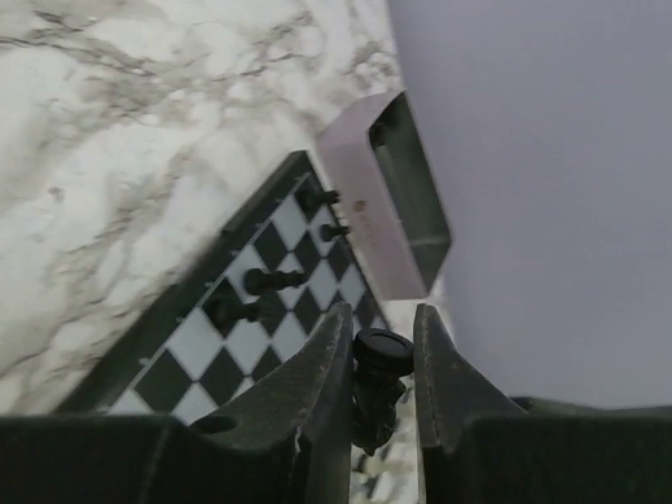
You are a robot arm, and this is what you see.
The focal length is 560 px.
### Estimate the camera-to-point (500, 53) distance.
Estimated at 62.8 centimetres.

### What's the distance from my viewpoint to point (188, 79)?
Looks like 38.8 centimetres.

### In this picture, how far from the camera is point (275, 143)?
46.0 centimetres.

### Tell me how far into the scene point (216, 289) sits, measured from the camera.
The depth is 37.1 centimetres.

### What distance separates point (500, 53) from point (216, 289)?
It's about 44.9 centimetres.

